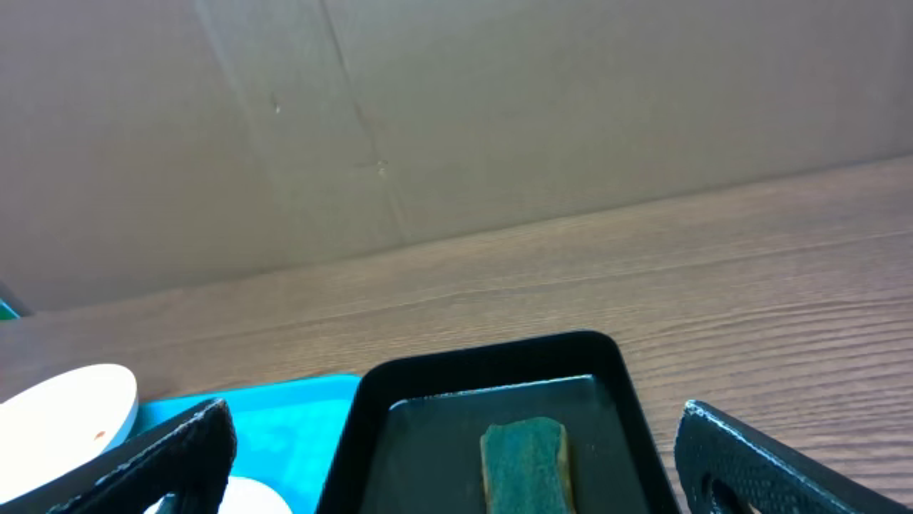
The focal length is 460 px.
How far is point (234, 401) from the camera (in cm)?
41.4
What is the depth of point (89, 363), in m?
0.58
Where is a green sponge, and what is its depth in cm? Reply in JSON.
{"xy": [524, 444], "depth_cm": 27.8}
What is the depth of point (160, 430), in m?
0.08
